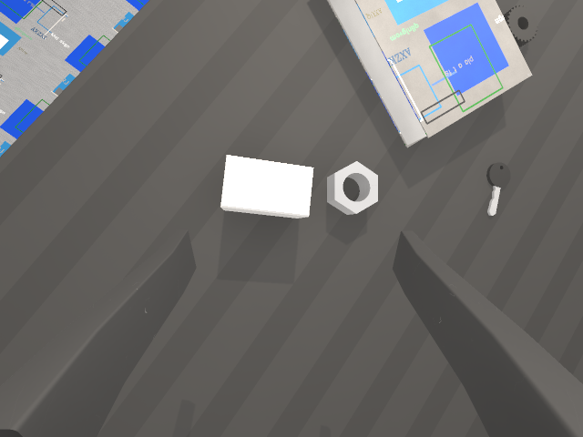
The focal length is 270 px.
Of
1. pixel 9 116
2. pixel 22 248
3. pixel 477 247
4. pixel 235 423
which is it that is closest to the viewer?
pixel 22 248

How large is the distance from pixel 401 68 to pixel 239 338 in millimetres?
262

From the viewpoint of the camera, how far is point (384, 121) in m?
0.254

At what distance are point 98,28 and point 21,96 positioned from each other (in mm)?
321

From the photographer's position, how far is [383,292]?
24.8cm

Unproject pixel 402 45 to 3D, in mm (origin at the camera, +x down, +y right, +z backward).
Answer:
(-145, 93, -225)

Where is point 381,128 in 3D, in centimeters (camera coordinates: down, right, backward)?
(-8.4, 8.4, -25.3)

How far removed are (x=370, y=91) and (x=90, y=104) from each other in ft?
0.772

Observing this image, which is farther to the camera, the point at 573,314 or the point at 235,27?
the point at 573,314

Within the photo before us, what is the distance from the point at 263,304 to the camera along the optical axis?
228mm

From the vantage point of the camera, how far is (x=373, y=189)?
227mm

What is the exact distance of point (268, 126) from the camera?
0.233 m

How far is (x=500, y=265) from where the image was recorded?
0.273m

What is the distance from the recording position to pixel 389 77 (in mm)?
232

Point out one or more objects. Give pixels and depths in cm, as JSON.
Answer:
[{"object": "book", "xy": [432, 57], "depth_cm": 23.0}, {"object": "nut", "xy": [363, 184], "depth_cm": 23.7}, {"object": "key", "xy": [497, 180], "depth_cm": 27.2}, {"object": "block", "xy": [266, 188], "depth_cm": 18.8}, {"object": "gear", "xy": [521, 24], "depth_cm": 28.0}]

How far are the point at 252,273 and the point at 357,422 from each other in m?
0.165

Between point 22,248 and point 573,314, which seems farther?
point 573,314

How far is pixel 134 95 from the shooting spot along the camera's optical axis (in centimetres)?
21.4
